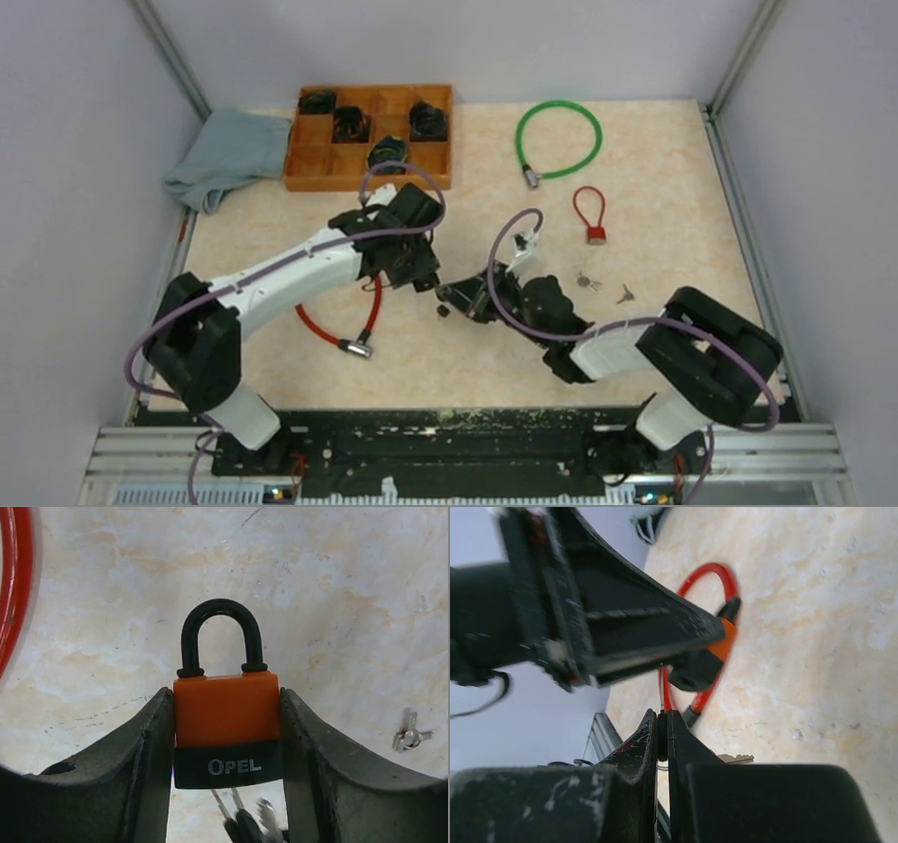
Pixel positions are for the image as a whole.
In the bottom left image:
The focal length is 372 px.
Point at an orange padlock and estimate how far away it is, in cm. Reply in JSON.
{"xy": [226, 716], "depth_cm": 14.0}
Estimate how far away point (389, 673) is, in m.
0.286
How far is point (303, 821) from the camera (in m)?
0.097
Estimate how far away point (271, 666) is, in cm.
25.3
